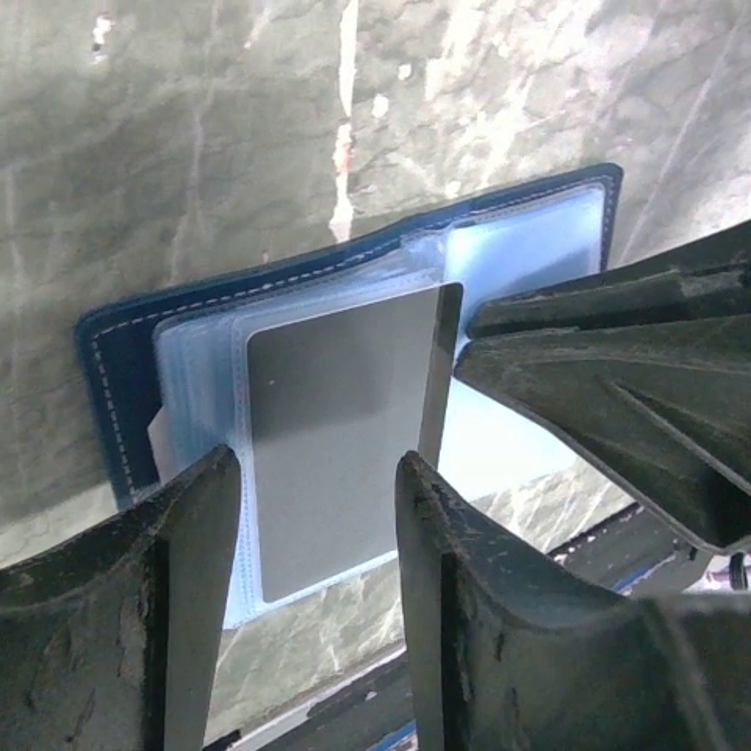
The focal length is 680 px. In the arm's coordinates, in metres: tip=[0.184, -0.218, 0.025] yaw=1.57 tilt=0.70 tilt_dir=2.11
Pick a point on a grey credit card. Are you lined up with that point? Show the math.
Grey credit card: pixel (348, 366)
Spot straight below the gripper: (282, 427)
Gap right in the image: about 0.017 m
Gap up in the image: about 0.012 m
Image right, in the arm's axes = (cos(yaw), sin(yaw)) = (cos(1.57), sin(1.57)) = (0.001, 1.000)
Image up, in the arm's axes = (-sin(yaw), cos(yaw)) = (-1.000, 0.001)
Move = gap right * image right + gap up * image up = 0.017 * (0.001, 1.000) + 0.012 * (-1.000, 0.001) = (-0.012, 0.017) m
Goal = tip + move = (0.184, -0.218) + (-0.012, 0.017) = (0.172, -0.201) m
Distance to move = sqrt((-0.012)^2 + 0.017^2) = 0.021 m
Lined up (within 0.02 m)? 0.021 >= 0.02, so no
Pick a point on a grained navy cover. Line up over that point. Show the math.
Grained navy cover: pixel (113, 332)
Spot straight below the gripper: (282, 427)
Gap right in the image: about -0.033 m
Gap up in the image: about 0.032 m
Image right, in the arm's axes = (cos(yaw), sin(yaw)) = (cos(1.57), sin(1.57)) = (0.001, 1.000)
Image up, in the arm's axes = (-sin(yaw), cos(yaw)) = (-1.000, 0.001)
Move = gap right * image right + gap up * image up = -0.033 * (0.001, 1.000) + 0.032 * (-1.000, 0.001) = (-0.032, -0.033) m
Goal = tip + move = (0.184, -0.218) + (-0.032, -0.033) = (0.152, -0.251) m
Distance to move = sqrt((-0.032)^2 + (-0.033)^2) = 0.046 m
Lined up before moving (within 0.02 m)? 0.046 >= 0.02, so no
